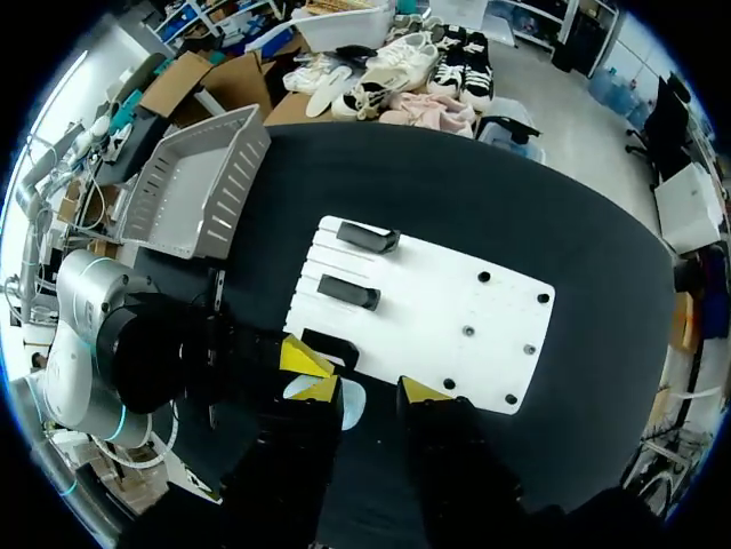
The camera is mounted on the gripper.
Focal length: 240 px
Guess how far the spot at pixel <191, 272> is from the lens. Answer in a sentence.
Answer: In camera coordinates, the spot at pixel <191, 272> has a depth of 32.6 centimetres.
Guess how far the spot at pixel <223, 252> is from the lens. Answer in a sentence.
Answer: In camera coordinates, the spot at pixel <223, 252> has a depth of 30.2 centimetres.
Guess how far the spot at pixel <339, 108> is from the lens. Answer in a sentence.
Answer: In camera coordinates, the spot at pixel <339, 108> has a depth of 54.3 centimetres.
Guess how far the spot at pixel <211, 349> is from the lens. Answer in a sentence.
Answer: In camera coordinates, the spot at pixel <211, 349> has a depth of 14.2 centimetres.
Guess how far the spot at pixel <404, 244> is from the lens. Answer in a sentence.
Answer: In camera coordinates, the spot at pixel <404, 244> has a depth of 26.3 centimetres.
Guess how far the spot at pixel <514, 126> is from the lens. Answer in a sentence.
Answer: In camera coordinates, the spot at pixel <514, 126> has a depth of 83.1 centimetres.
